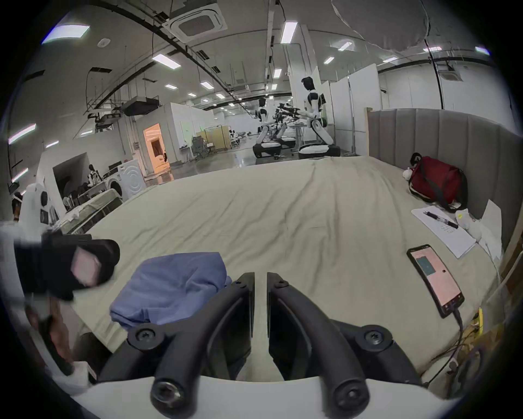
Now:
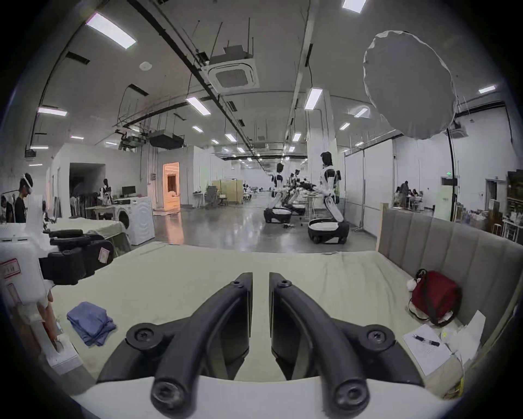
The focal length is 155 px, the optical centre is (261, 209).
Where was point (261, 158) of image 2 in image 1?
[243, 101]
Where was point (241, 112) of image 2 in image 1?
[213, 59]
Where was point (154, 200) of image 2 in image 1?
[142, 166]
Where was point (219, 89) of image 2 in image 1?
[186, 39]
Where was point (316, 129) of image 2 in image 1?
[297, 64]
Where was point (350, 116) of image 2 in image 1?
[333, 50]
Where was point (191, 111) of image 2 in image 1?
[160, 70]
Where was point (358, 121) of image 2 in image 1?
[343, 54]
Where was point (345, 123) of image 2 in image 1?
[329, 57]
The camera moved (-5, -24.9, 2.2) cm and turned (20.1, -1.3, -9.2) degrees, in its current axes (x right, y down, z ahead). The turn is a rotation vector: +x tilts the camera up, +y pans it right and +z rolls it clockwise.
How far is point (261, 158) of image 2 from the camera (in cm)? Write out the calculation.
In image 1: (243, 101)
Lens distortion: too large to triangulate
Estimated depth ≈ 810.8 cm
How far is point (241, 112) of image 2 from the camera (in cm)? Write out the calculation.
In image 1: (213, 59)
Lens distortion: too large to triangulate
Estimated depth ≈ 692.5 cm
